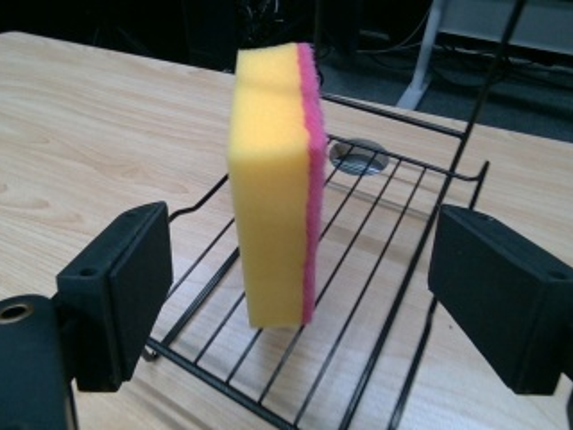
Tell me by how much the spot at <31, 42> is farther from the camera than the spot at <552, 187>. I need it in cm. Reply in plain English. Roughly 20.3 cm farther from the camera.
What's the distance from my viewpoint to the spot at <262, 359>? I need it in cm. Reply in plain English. 21.6 cm from the camera.
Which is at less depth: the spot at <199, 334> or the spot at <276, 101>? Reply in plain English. It looks like the spot at <276, 101> is nearer.
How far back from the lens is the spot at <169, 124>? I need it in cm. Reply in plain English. Roughly 37.3 cm.
